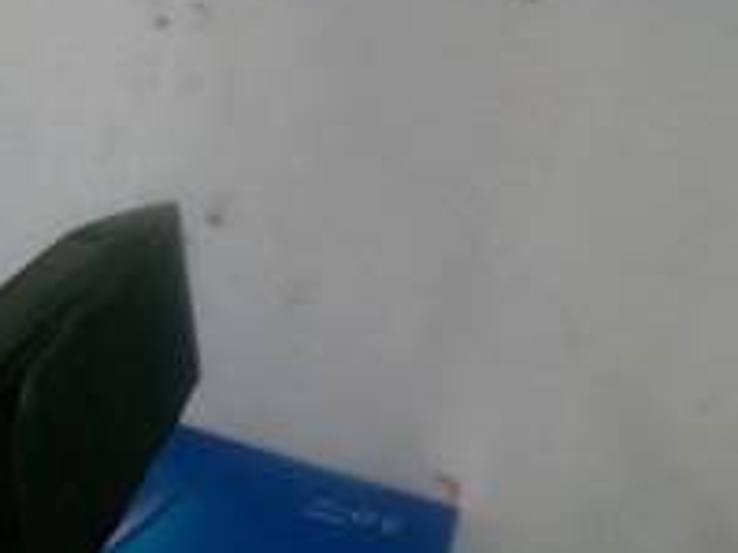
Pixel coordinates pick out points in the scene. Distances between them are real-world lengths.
Input: Estimate the distance that separates the spot at pixel (239, 94) and the spot at pixel (357, 76).
Output: 2in
Input: Depth to the spot at pixel (357, 76), please.
Output: 12in
Input: What is the direct line distance between the spot at pixel (702, 220) and the spot at pixel (413, 27)?
Output: 5in
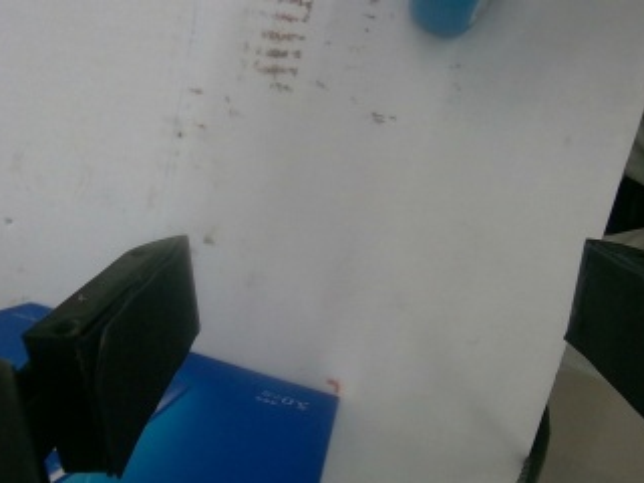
Input: Estimate the distance that separates the blue box at pixel (218, 423) and the spot at pixel (618, 363).
Output: 9in
Input: Depth to the blue box at pixel (218, 423), please.
Output: 10in
Input: What is the direct line distance between the spot at pixel (81, 429) and the spot at pixel (475, 172)?
Output: 11in
